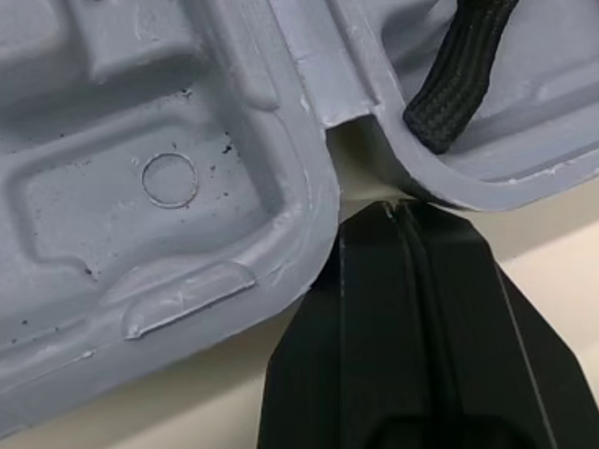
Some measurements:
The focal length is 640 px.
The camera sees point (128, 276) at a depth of 3 in.
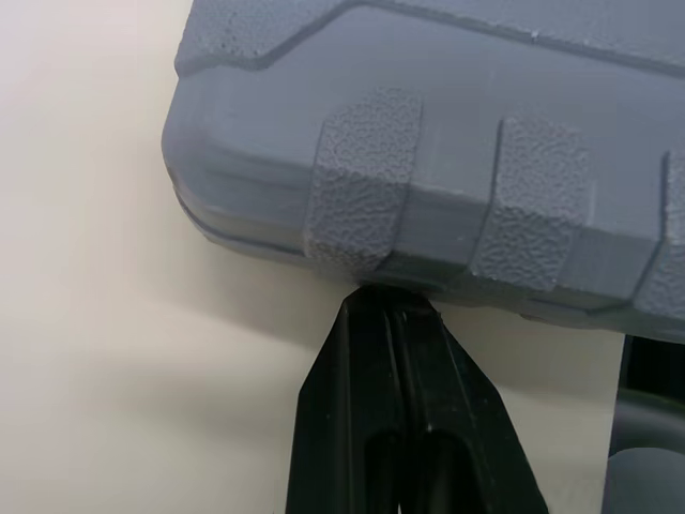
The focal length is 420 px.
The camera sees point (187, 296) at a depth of 4 in.
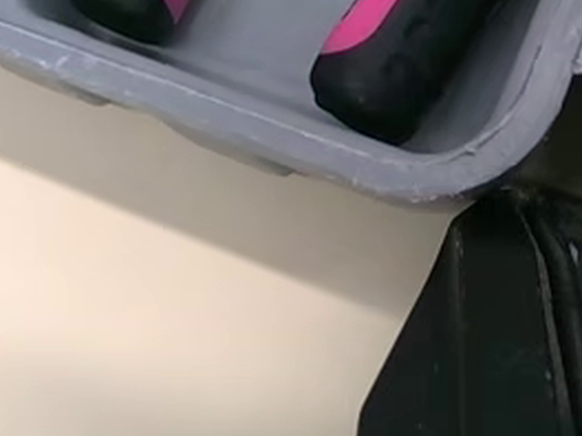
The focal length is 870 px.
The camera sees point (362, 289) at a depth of 4 in.
